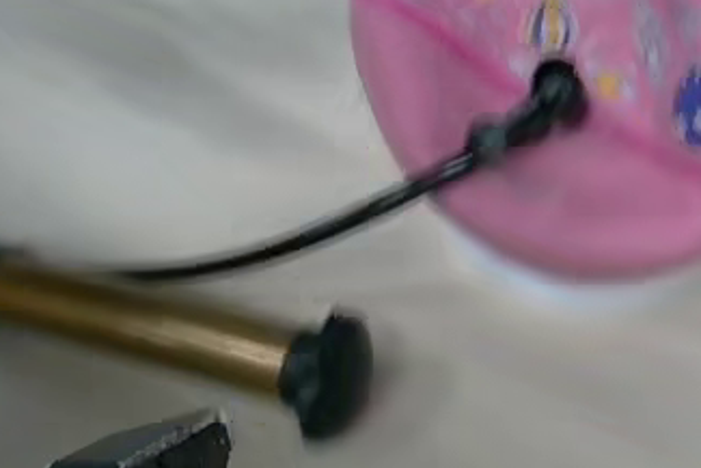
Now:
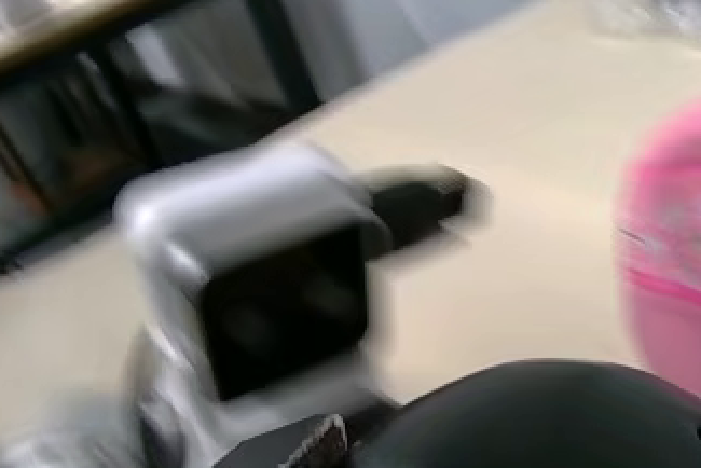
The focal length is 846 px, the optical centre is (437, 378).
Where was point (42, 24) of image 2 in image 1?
out of view
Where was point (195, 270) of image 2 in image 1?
out of view
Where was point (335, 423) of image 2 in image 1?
on the gripper
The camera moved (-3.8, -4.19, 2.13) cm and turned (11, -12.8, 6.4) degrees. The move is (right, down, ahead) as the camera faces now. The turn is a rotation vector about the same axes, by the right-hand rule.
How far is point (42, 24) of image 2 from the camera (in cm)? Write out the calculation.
Match in image 1: out of view, so can't triangulate
Depth by eye: about 120.5 cm
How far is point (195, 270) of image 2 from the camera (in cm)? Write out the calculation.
Match in image 1: out of view, so can't triangulate
Depth by eye: about 16.7 cm
